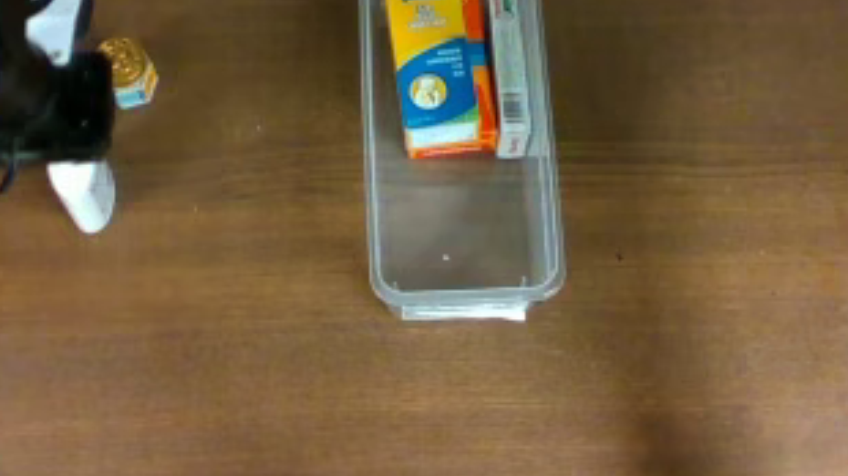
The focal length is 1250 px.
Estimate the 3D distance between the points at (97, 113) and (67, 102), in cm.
1.9
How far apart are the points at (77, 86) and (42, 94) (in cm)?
5.2
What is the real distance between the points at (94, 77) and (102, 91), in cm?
1.1
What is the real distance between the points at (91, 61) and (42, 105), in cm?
5.9
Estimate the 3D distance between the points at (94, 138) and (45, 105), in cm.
4.3
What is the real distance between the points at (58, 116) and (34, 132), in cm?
1.9
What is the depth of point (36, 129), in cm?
75.1
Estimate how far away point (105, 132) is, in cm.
77.1
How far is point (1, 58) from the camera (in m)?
0.638
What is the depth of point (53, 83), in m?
0.745
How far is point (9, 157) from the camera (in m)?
0.775
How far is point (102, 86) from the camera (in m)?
0.779
